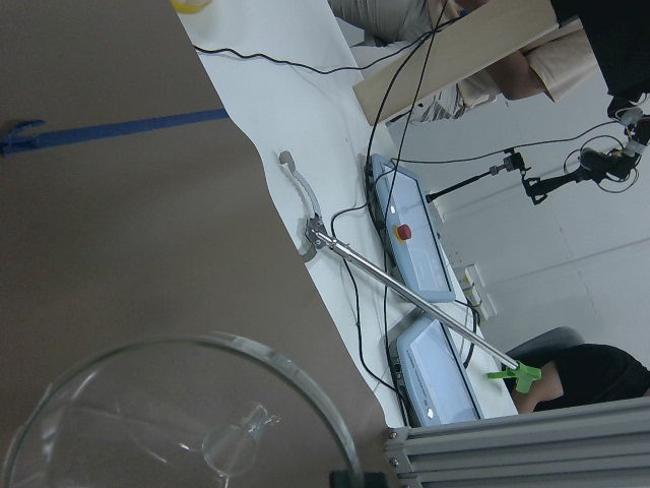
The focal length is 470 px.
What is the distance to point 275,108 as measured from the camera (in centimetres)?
76.3

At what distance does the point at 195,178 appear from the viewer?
0.403 metres

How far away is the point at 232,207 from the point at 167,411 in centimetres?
24.5

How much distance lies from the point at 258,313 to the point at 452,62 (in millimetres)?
769

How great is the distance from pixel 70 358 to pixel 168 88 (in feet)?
0.815

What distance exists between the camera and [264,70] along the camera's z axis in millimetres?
774

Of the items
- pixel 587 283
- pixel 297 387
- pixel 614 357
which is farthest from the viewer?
pixel 587 283

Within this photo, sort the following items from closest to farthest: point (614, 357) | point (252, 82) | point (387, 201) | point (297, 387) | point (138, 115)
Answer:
point (297, 387), point (138, 115), point (252, 82), point (387, 201), point (614, 357)

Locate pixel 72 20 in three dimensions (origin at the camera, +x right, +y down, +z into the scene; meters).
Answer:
(-0.190, -0.170, 0.353)

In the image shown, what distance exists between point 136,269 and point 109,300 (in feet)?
0.104

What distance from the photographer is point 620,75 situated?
0.860 m

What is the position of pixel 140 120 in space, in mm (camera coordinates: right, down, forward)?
(-147, -100, 376)

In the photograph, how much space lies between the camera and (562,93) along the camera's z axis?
1.325m

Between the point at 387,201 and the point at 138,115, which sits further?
the point at 387,201

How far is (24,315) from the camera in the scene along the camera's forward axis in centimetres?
25.7

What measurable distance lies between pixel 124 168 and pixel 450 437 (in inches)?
14.87

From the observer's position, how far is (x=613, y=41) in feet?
2.747

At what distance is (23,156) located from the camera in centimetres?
28.9

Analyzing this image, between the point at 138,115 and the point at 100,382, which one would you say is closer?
the point at 100,382

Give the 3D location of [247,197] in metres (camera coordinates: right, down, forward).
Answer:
(-0.075, -0.047, 0.451)

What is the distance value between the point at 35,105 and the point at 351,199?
24.20 inches

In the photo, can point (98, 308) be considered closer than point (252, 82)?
Yes

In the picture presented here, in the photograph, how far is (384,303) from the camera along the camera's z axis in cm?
80.7
